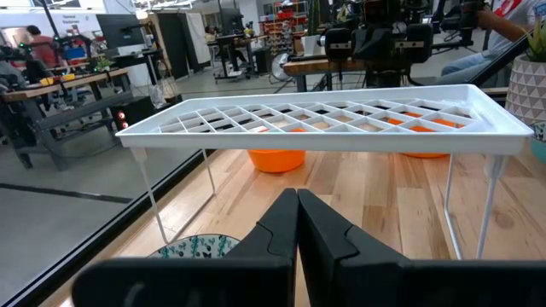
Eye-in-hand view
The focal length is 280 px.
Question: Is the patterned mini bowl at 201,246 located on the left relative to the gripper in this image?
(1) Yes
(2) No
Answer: 1

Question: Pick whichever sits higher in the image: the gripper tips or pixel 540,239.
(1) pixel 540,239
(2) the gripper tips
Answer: 2

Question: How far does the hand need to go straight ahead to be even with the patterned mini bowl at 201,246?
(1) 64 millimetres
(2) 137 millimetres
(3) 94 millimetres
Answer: 2

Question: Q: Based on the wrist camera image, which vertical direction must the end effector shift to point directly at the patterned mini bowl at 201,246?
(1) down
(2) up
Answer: 1

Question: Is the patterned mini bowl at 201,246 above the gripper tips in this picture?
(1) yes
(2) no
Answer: 2

